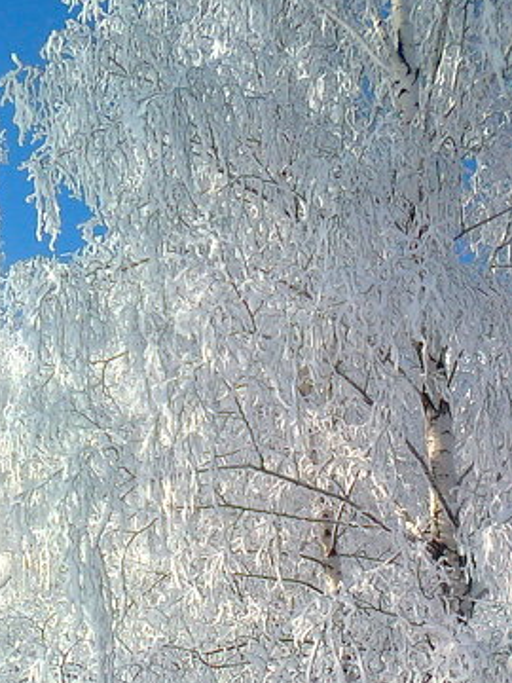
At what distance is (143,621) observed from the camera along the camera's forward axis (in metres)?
8.19

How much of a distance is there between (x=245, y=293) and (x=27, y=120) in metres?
2.03

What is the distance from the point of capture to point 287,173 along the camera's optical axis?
6016mm

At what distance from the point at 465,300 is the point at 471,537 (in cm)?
149

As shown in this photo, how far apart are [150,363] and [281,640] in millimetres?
2111

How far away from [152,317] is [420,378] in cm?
166

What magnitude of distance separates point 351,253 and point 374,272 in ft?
0.63

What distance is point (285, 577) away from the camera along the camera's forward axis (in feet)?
23.5

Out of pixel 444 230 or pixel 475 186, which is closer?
pixel 444 230

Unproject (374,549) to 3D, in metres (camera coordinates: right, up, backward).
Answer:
(0.87, -1.53, -6.97)

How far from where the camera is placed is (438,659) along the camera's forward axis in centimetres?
486

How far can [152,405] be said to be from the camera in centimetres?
582

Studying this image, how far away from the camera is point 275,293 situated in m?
5.65

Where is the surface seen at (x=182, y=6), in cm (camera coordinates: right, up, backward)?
(-48, 225, -696)

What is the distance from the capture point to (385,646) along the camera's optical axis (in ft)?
17.6

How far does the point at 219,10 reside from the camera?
6.93 meters

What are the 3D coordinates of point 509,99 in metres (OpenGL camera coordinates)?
(1.65, 1.56, -6.45)

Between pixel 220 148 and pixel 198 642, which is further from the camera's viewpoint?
pixel 198 642

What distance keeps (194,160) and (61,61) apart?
1.15 m

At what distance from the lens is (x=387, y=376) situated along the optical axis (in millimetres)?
5880

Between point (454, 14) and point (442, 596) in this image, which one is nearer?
point (442, 596)
